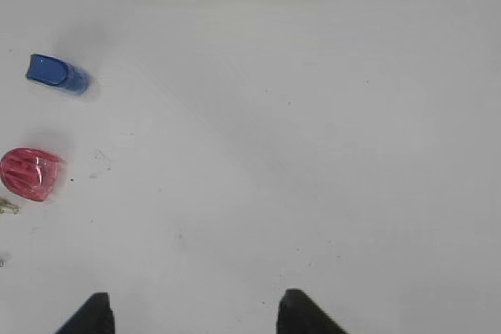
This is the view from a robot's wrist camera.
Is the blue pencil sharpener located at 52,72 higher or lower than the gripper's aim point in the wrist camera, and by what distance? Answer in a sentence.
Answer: You need 2.4 centimeters up.
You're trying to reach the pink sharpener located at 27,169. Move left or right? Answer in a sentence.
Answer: I'm going with left.
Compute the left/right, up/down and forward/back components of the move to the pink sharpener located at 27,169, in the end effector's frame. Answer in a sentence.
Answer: It's 12.0 centimeters left, 4.7 centimeters down and 23.7 centimeters forward.
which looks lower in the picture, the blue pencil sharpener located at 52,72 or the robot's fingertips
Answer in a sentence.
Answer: The robot's fingertips are lower in the picture.
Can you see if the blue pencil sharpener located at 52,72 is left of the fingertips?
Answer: yes
